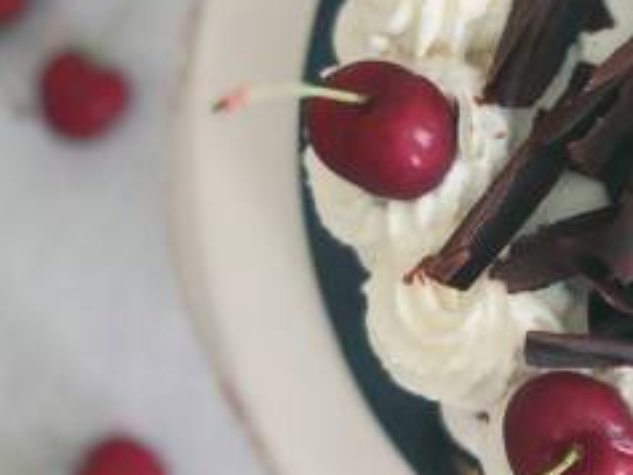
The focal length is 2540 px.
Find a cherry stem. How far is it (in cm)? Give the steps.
Pixel: (281, 94)
Opposite edges: (215, 102), (367, 97)
Size in the image = sqrt((367 - 215)**2 + (102 - 97)**2) = 152 px
Physical size ~ 2.4 cm
Depth = focal length * physical size / size in the image = 2540 * 2.4 / 152 = 40.1 cm
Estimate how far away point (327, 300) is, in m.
0.487
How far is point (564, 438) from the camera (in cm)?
41.7
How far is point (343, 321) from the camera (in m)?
0.486
